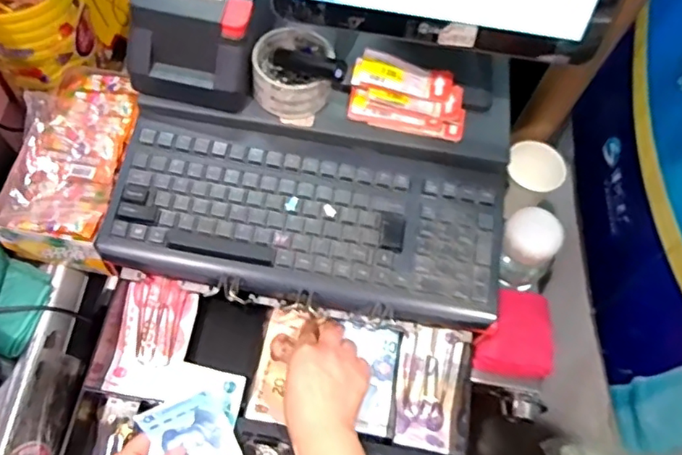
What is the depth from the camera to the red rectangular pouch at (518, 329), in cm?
64.2
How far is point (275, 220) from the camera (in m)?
0.555
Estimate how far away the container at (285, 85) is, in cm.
59.5
